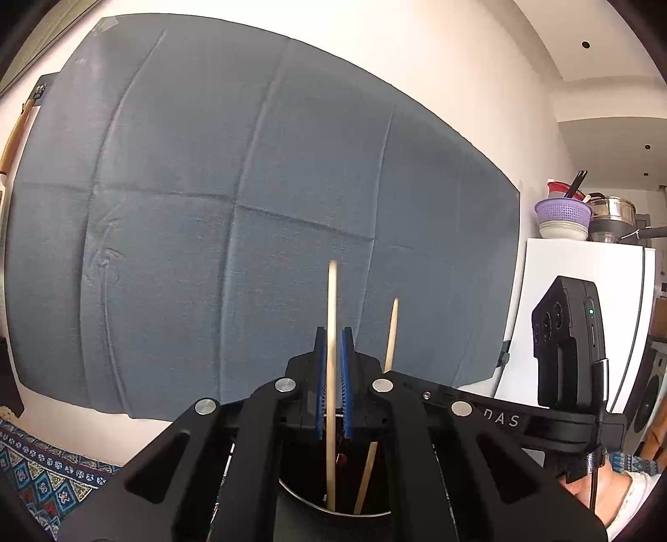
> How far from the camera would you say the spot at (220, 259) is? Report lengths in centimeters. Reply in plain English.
Looking through the camera, the spot at (220, 259) is about 28.3 cm away.
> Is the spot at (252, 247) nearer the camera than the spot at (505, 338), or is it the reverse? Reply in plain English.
Between the spot at (252, 247) and the spot at (505, 338), the one more in the foreground is the spot at (252, 247).
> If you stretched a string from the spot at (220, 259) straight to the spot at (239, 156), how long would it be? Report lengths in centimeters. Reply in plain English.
The straight-line distance between the spot at (220, 259) and the spot at (239, 156) is 12.9 cm.
